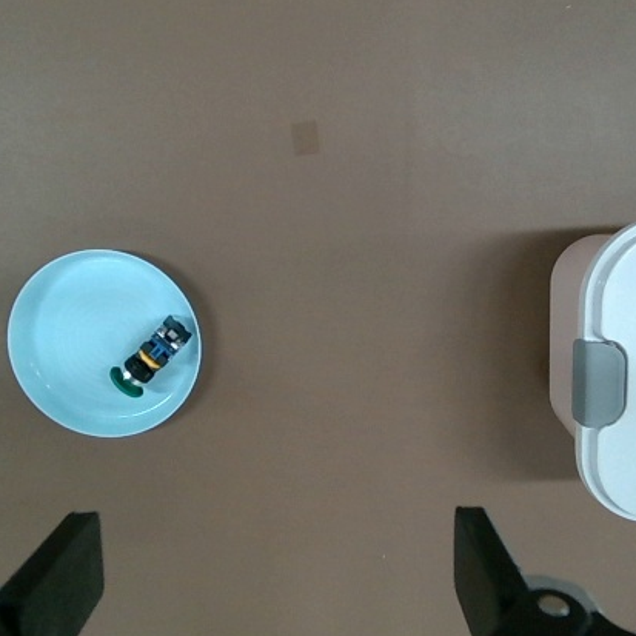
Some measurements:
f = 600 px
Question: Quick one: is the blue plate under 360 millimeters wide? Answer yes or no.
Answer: Yes

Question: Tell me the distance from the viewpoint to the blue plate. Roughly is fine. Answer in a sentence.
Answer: It's roughly 581 millimeters from the lens.

